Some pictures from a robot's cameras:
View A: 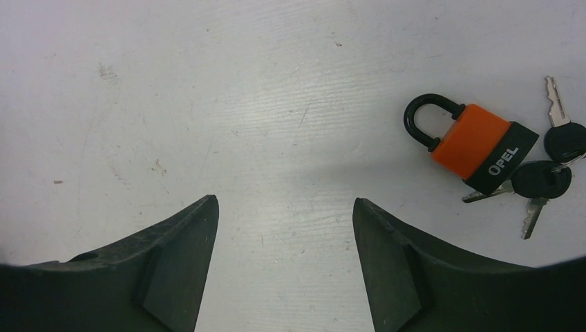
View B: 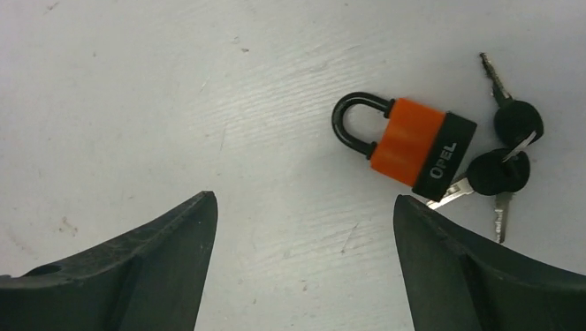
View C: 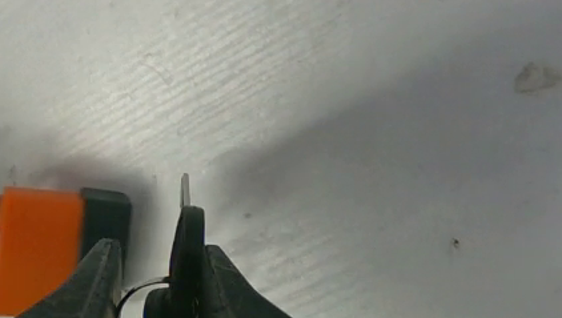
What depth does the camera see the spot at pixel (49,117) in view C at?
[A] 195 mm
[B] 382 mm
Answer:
[A]
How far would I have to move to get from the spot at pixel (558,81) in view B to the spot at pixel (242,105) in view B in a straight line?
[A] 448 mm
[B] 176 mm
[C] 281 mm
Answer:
[B]
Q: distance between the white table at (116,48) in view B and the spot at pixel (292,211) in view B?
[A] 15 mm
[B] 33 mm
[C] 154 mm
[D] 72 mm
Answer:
[C]
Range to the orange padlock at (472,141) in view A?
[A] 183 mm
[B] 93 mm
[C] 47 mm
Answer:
[A]
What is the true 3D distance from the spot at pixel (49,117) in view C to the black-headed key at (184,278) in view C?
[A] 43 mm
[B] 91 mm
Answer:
[B]
